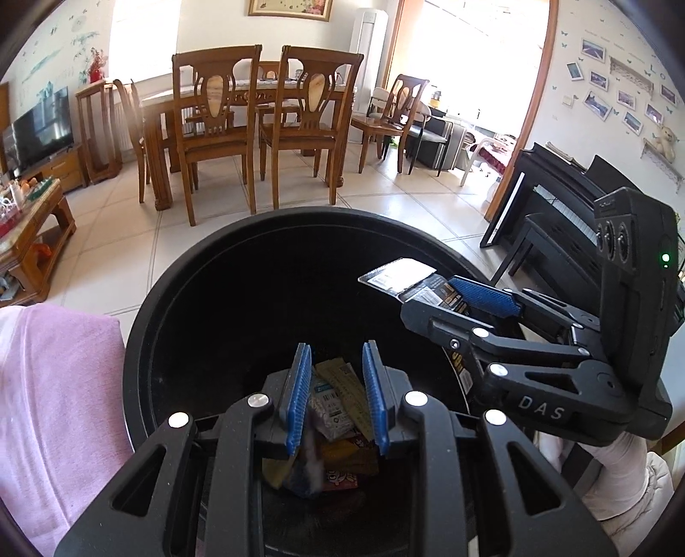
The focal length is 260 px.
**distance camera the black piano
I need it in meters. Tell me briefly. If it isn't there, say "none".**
The distance from the camera to the black piano is 1.195 m.

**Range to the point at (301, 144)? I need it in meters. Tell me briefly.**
Relative to the camera, the point at (301, 144) sits at a depth of 1.393 m.

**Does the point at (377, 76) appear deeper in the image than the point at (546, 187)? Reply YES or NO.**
YES

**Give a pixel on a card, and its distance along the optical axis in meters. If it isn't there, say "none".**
(402, 279), 0.178 m

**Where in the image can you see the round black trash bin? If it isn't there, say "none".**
(180, 300)

